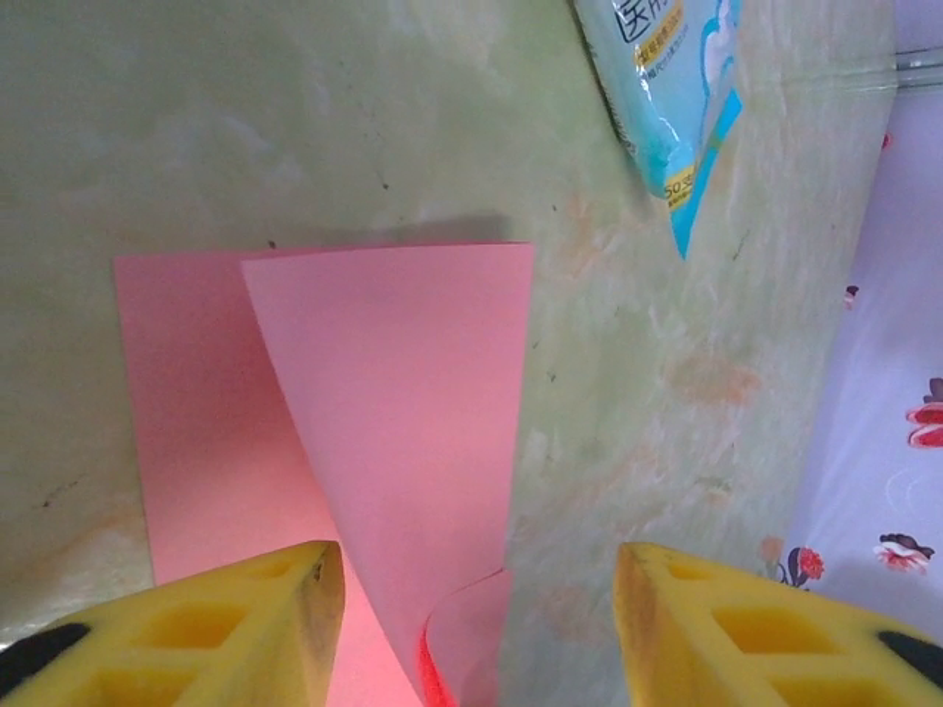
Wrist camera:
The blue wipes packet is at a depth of 168 mm.
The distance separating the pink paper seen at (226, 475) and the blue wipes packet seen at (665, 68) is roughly 159 mm.
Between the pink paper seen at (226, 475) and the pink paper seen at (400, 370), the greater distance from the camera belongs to the pink paper seen at (400, 370).
